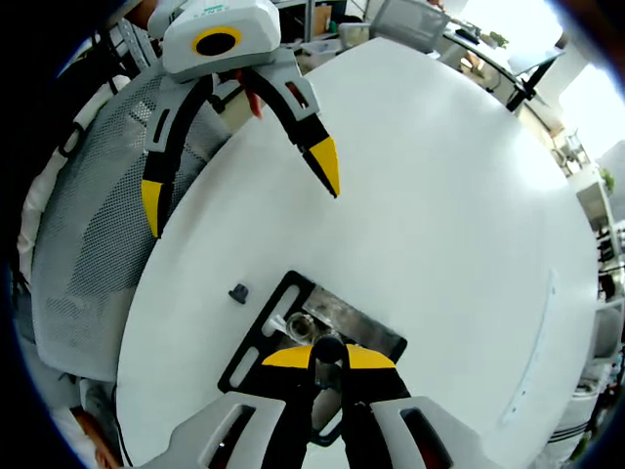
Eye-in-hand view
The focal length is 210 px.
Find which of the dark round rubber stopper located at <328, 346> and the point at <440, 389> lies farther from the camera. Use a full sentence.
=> Between the dark round rubber stopper located at <328, 346> and the point at <440, 389>, the more distant from the lens is the point at <440, 389>.
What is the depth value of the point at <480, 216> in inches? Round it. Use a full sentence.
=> The point at <480, 216> is at a depth of 9 in.
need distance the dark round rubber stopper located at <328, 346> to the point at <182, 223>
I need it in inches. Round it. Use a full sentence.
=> The real-world distance between the dark round rubber stopper located at <328, 346> and the point at <182, 223> is approximately 8 in.
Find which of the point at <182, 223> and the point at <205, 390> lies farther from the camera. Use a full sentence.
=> Of the two, the point at <182, 223> and the point at <205, 390>, the farther is the point at <182, 223>.
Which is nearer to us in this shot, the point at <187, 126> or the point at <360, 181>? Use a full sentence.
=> In the depth comparison of the point at <187, 126> and the point at <360, 181>, the closer one is the point at <187, 126>.
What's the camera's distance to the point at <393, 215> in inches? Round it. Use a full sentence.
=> In this image, the depth of the point at <393, 215> is roughly 8 in.
